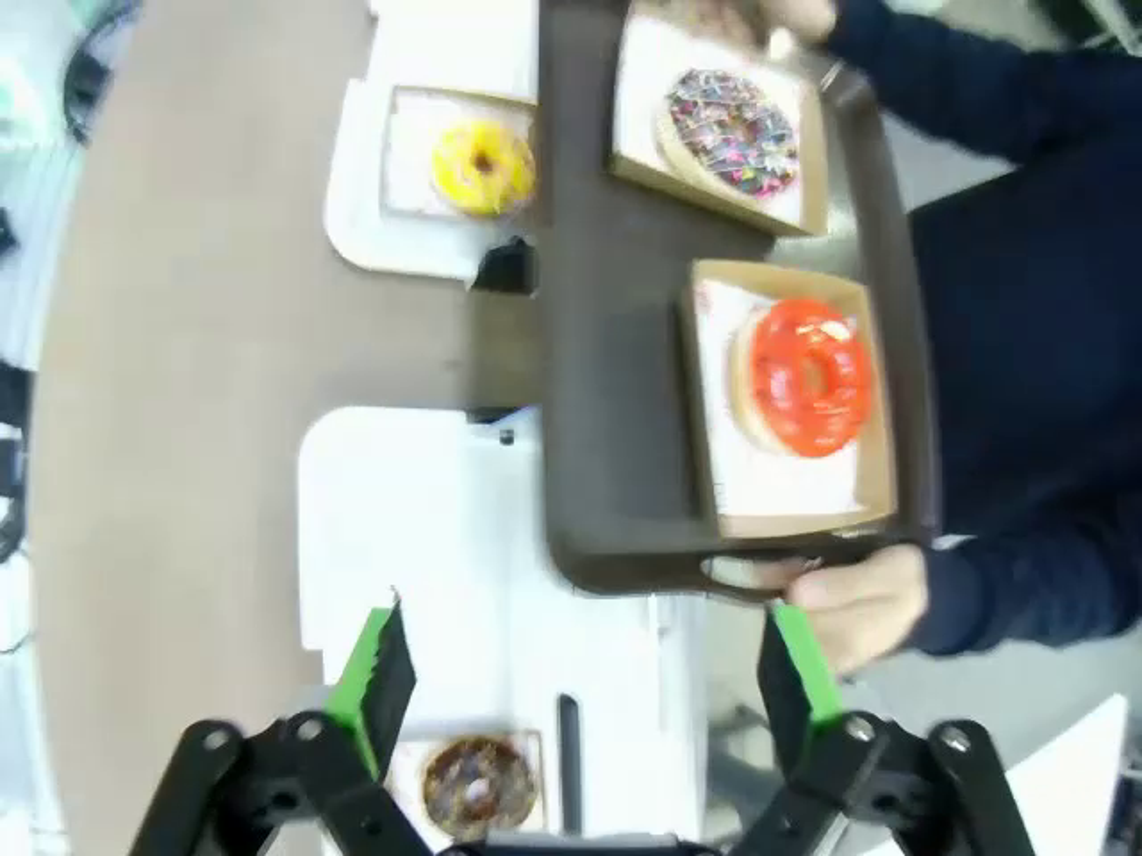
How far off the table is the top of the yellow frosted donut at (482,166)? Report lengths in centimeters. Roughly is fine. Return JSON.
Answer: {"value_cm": 4}
